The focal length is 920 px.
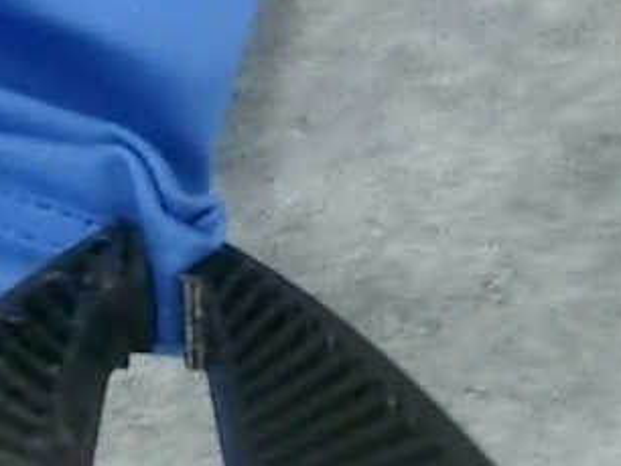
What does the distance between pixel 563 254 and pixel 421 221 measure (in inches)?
1.08

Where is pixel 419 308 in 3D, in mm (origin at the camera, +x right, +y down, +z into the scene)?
(19, 13, 171)

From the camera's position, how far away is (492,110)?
0.155 metres

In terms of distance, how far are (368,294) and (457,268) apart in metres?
0.016

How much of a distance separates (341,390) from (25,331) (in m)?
0.037

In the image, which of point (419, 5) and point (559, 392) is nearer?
point (419, 5)

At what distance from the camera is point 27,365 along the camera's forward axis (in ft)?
0.332

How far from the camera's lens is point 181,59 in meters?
0.133

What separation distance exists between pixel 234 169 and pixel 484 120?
0.042 m

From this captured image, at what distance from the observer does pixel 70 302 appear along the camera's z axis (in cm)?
11.4

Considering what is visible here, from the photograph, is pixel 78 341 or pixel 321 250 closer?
pixel 78 341

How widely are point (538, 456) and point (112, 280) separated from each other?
0.358 feet

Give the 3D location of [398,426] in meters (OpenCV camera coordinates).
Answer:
(0.009, 0.019, 0.097)

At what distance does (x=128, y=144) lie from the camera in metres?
0.134

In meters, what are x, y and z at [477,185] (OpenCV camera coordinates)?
(0.028, -0.008, 0.162)

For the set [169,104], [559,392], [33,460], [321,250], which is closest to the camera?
[33,460]

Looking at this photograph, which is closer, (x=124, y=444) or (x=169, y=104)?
(x=169, y=104)

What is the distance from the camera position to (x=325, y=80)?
147 millimetres

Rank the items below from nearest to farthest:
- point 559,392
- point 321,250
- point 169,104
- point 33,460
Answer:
1. point 33,460
2. point 169,104
3. point 321,250
4. point 559,392

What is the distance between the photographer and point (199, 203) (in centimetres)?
13.8

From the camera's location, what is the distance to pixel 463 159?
0.521 feet

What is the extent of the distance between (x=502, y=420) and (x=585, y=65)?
71mm

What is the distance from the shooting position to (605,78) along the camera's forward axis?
156 millimetres
